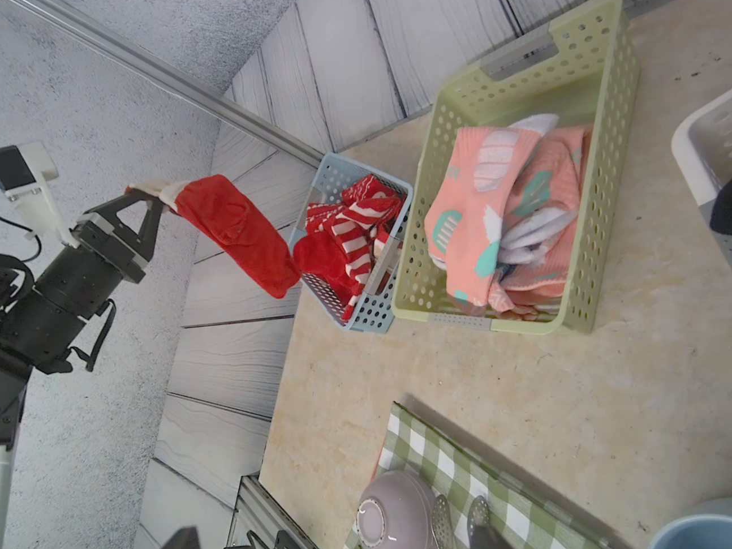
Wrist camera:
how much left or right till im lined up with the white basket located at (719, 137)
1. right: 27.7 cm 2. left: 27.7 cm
1
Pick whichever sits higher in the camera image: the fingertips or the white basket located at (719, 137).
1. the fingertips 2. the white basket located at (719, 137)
2
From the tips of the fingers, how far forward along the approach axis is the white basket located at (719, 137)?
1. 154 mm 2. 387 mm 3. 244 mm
3
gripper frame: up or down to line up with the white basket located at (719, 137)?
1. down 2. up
2
